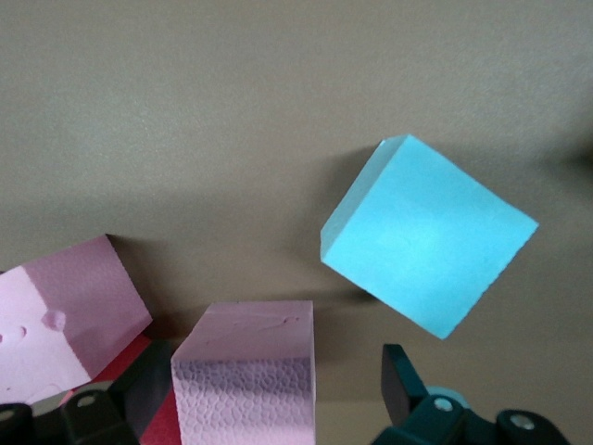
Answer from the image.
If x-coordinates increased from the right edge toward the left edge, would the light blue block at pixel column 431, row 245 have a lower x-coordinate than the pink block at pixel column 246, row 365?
Yes
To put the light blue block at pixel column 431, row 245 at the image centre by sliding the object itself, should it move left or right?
Left
